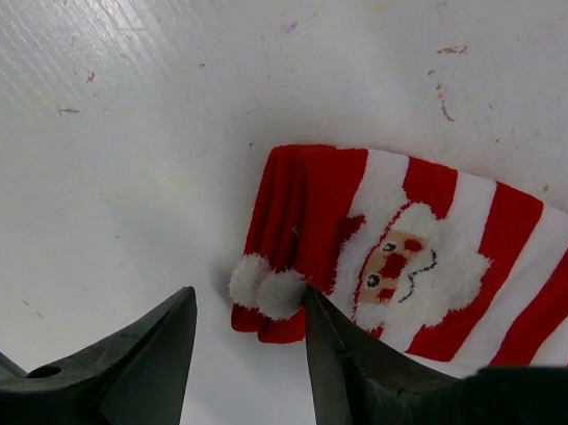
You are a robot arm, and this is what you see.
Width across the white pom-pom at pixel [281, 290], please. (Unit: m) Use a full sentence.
The breadth of the white pom-pom at pixel [281, 290] is about 0.016 meters.
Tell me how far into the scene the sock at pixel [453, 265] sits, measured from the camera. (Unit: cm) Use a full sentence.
From the lens, the sock at pixel [453, 265] is about 15.0 centimeters away.
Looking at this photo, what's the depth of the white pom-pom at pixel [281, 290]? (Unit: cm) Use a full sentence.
The white pom-pom at pixel [281, 290] has a depth from the camera of 14.2 centimeters.
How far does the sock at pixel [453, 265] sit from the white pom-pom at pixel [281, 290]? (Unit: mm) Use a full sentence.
The sock at pixel [453, 265] lies at a distance from the white pom-pom at pixel [281, 290] of about 64 millimeters.
